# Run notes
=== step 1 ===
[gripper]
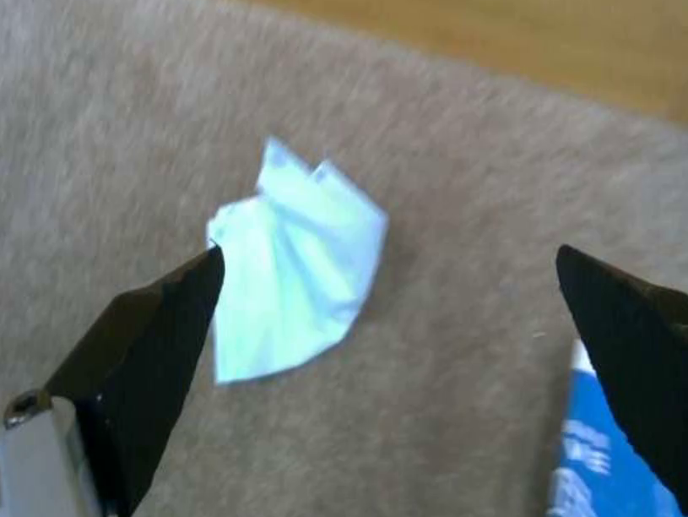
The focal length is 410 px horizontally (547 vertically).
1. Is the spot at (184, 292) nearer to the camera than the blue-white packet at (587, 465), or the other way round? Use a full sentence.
The nearer to the camera, of the blue-white packet at (587, 465) and the spot at (184, 292), is the spot at (184, 292).
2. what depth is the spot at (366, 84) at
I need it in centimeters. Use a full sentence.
From where the picture was taken, the spot at (366, 84) is about 33.2 centimeters away.
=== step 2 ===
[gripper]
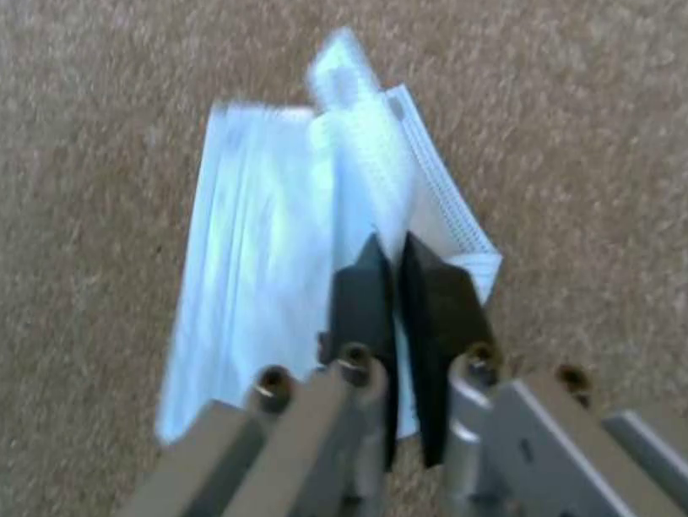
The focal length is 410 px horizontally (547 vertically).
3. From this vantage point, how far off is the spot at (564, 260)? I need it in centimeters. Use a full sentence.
In this image, the depth of the spot at (564, 260) is roughly 15.4 centimeters.
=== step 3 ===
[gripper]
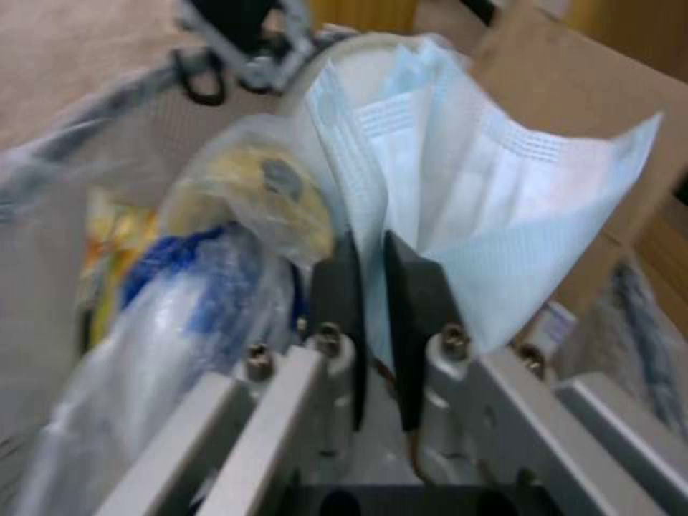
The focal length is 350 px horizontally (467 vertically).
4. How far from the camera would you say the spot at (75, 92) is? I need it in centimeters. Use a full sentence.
The z-distance from the camera to the spot at (75, 92) is 71.4 centimeters.
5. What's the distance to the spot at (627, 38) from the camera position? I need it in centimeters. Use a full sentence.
In camera coordinates, the spot at (627, 38) has a depth of 31.9 centimeters.
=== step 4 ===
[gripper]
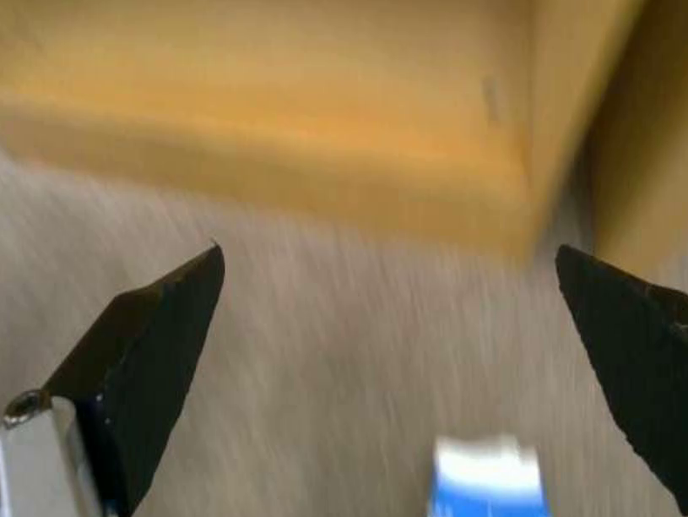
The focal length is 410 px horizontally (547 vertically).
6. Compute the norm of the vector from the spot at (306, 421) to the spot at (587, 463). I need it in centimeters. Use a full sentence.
Going straight from the spot at (306, 421) to the spot at (587, 463) covers 24.8 centimeters.
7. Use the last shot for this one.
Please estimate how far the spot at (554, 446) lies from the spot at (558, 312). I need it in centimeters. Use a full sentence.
A straight line from the spot at (554, 446) to the spot at (558, 312) would be 9.7 centimeters long.
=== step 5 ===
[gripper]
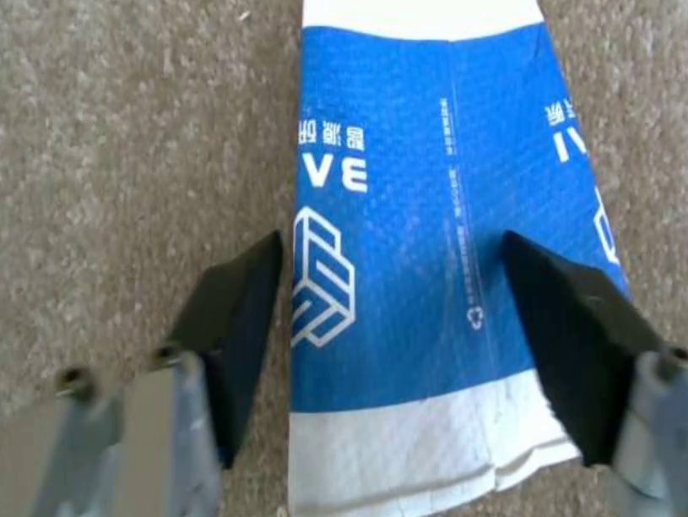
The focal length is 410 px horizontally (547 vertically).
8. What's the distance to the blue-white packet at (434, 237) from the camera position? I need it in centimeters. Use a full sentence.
In camera coordinates, the blue-white packet at (434, 237) has a depth of 13.0 centimeters.
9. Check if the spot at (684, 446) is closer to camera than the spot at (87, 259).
yes
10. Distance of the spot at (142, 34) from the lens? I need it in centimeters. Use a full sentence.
The spot at (142, 34) has a depth from the camera of 15.2 centimeters.
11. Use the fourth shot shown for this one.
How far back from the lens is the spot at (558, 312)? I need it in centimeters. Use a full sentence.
The spot at (558, 312) has a depth from the camera of 39.5 centimeters.
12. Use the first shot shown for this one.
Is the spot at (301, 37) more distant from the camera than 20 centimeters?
yes
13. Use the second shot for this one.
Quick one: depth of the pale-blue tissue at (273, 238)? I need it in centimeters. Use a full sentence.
The pale-blue tissue at (273, 238) sits 16.9 centimeters from the camera.
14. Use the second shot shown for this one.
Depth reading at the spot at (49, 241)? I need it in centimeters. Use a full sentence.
The camera is separated from the spot at (49, 241) by 18.8 centimeters.
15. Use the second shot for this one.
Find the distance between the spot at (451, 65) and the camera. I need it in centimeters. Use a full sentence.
Along the camera's viewing axis, the spot at (451, 65) is 17.6 centimeters out.
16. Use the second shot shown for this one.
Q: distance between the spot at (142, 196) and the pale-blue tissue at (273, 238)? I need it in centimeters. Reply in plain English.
Straight-line distance, the spot at (142, 196) to the pale-blue tissue at (273, 238): 6.5 centimeters.
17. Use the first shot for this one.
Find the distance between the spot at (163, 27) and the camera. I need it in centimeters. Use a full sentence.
The camera sees the spot at (163, 27) at a depth of 36.9 centimeters.
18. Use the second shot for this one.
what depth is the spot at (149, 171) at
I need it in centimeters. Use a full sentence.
The depth of the spot at (149, 171) is 18.7 centimeters.
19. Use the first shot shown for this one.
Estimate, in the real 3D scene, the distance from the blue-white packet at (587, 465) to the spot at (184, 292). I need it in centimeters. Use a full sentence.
The estimated distance from the spot at (184, 292) to the blue-white packet at (587, 465) is 22.2 centimeters.
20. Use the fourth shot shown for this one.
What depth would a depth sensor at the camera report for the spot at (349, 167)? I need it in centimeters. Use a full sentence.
The z-distance from the camera to the spot at (349, 167) is 36.4 centimeters.
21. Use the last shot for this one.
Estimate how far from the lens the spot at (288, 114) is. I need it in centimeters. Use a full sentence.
The spot at (288, 114) appears at a camera distance of 15.2 centimeters.
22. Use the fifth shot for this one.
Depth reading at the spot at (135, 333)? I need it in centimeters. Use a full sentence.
Measured from the camera, the spot at (135, 333) is 14.2 centimeters away.
